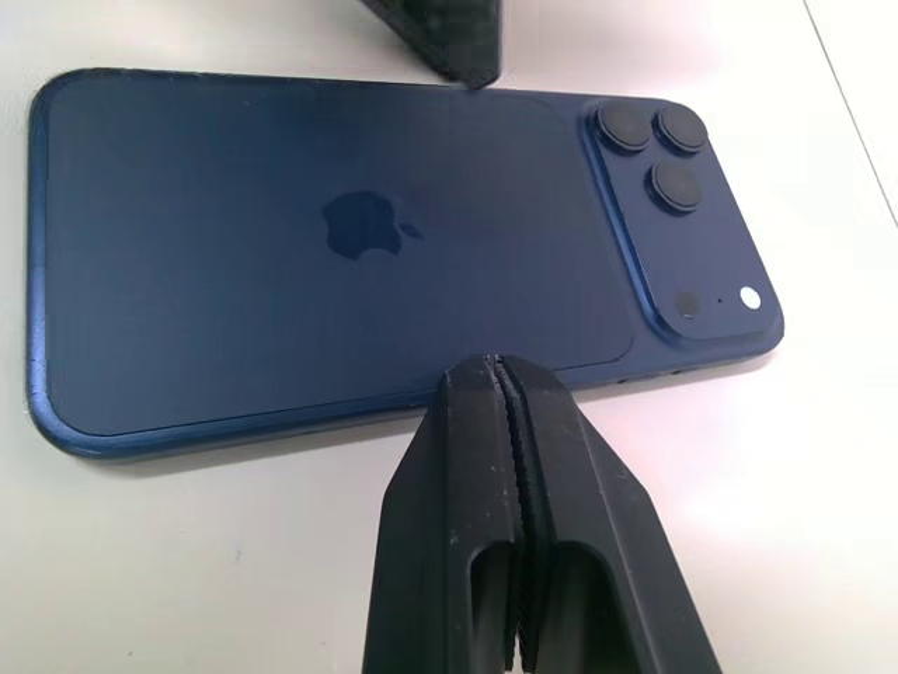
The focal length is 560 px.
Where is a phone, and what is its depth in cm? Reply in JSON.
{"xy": [338, 253], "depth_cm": 10.4}
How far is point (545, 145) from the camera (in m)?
0.135
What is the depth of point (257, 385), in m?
0.092
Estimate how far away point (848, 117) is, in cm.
21.2
